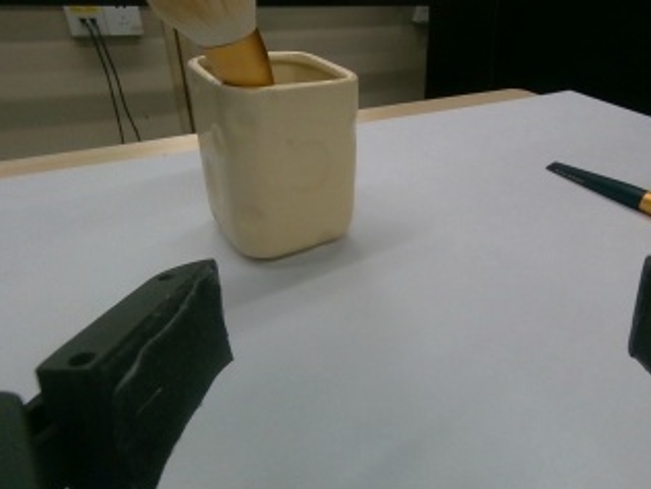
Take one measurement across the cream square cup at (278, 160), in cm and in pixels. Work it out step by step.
Real size ≈ 13.1 cm
Endpoints: (271, 54), (286, 254)
Apparent size = √((286 - 271)² + (254 - 54)²) = 201 px
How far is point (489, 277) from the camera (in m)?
0.287
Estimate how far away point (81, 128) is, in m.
1.237
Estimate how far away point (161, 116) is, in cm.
135.7
